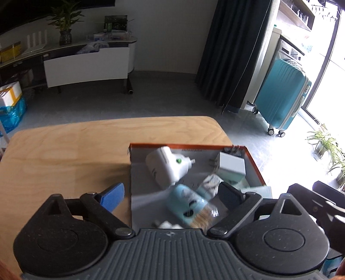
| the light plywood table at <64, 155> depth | 10.2 inches |
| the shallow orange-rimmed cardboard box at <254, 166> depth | 10.7 inches |
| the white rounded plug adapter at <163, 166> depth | 9.1 inches |
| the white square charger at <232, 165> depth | 9.8 inches |
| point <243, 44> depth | 34.7 inches |
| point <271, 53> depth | 43.2 inches |
